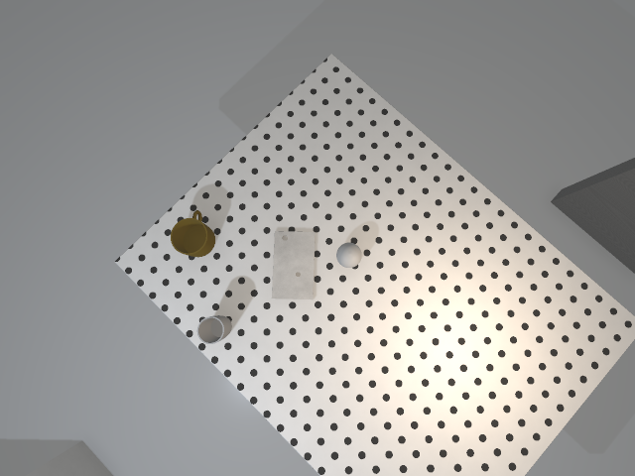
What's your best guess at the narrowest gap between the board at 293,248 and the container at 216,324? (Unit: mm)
129
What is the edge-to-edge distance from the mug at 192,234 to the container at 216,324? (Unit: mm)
171
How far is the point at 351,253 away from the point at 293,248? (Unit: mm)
173
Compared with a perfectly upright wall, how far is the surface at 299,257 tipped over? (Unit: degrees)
90
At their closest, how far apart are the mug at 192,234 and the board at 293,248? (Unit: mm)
170
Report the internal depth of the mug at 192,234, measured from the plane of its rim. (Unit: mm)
79
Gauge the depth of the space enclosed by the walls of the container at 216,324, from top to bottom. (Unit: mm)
95
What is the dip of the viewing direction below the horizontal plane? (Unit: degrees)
81
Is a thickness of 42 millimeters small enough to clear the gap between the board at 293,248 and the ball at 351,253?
Yes
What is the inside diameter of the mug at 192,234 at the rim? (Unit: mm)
92
